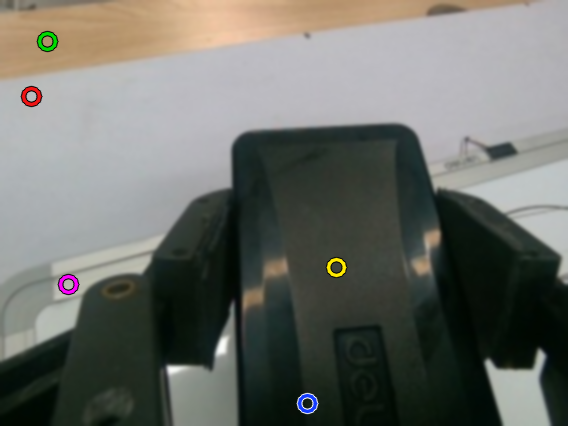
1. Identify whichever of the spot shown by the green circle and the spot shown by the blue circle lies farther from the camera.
the spot shown by the green circle
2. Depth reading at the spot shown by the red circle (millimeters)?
roughly 222 millimeters
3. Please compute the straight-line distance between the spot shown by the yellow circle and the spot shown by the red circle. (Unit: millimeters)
roughly 227 millimeters
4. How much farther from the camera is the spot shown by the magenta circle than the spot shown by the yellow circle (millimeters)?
roughly 81 millimeters
